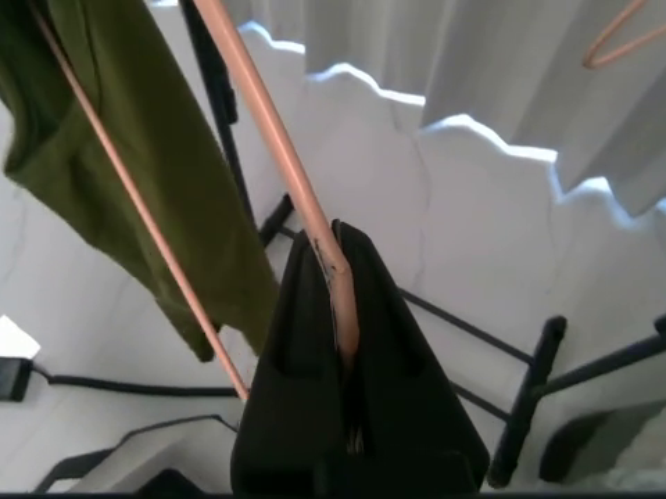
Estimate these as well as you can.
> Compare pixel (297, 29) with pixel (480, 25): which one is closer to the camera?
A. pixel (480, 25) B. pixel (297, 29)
A.
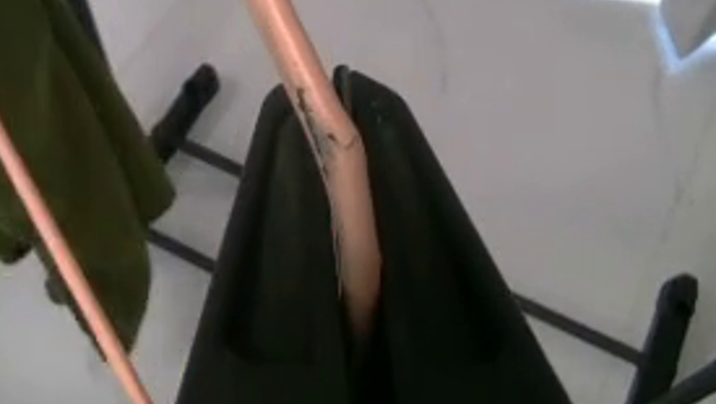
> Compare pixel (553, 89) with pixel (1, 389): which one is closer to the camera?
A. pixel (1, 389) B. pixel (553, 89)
A.
